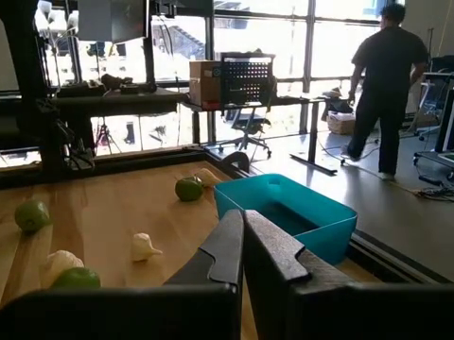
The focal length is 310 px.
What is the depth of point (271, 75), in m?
2.573
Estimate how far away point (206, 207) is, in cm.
55.6
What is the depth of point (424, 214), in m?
2.322
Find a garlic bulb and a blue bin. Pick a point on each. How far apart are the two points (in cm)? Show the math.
Garlic bulb: pixel (143, 250), depth: about 39.5 cm
Blue bin: pixel (330, 215), depth: about 42.0 cm
Difference in the image plane: about 25.4 cm
Depth difference = 42.0 - 39.5 = 2.5 cm
Straight-line distance = sqrt(difference in the image plane^2 + depth difference^2) = sqrt(25.4^2 + 2.5^2) = 25.5 cm
